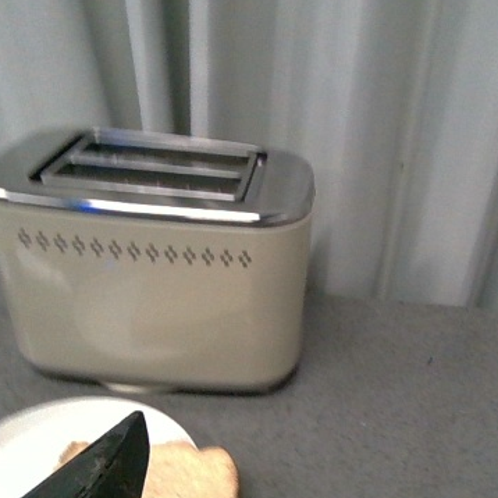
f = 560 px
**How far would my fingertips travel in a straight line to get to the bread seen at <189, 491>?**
307 millimeters

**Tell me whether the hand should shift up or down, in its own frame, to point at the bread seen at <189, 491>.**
down

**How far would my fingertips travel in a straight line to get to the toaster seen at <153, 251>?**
334 millimeters

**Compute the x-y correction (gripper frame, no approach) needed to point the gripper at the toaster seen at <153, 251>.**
129 millimeters left and 99 millimeters down

